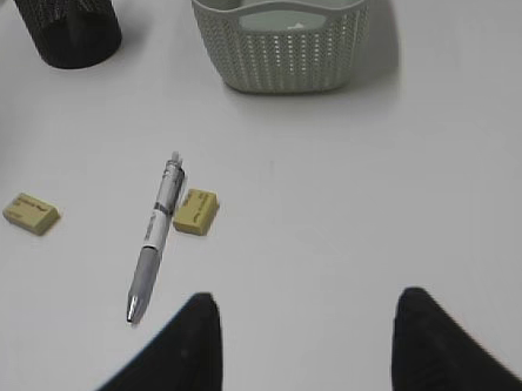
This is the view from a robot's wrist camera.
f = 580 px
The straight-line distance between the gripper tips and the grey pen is 28.6 cm.
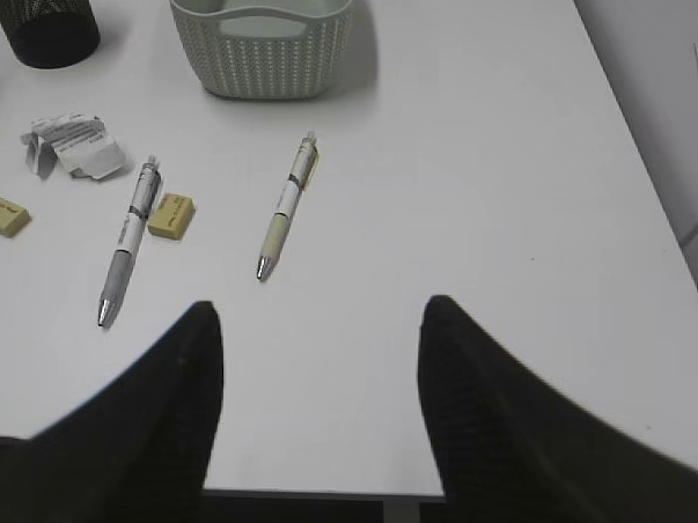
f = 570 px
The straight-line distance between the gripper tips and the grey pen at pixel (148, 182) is 33.7 cm.
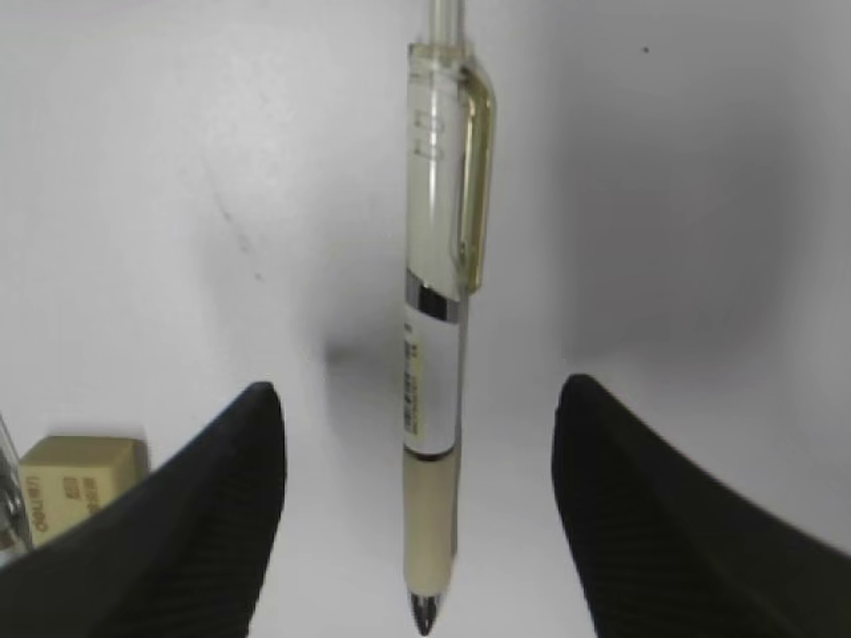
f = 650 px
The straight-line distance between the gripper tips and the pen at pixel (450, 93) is 6.1 cm.
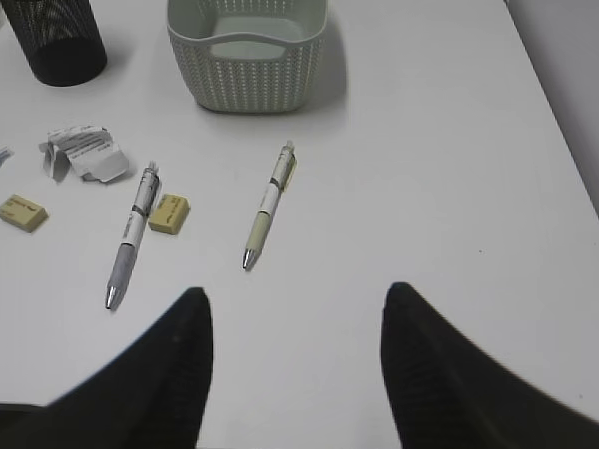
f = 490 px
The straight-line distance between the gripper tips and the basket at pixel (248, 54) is 38.8 cm.
